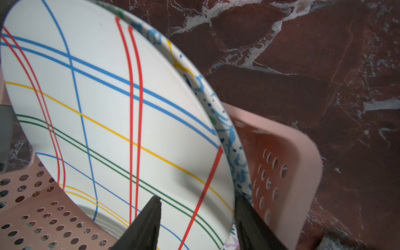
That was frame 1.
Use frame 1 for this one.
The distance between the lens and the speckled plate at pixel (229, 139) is 7.6cm.
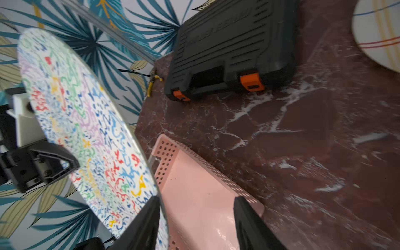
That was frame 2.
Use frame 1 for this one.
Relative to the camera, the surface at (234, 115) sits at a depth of 8.2cm.
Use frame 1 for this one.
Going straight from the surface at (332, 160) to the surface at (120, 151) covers 19.9cm.
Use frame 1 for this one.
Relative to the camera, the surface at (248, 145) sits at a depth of 15.8cm.
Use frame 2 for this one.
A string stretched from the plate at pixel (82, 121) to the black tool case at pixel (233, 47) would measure 30.7cm.
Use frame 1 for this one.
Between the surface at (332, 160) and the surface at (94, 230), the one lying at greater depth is the surface at (94, 230).
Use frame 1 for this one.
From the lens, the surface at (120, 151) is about 12.0cm away.
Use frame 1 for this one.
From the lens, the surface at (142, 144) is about 10.7cm away.
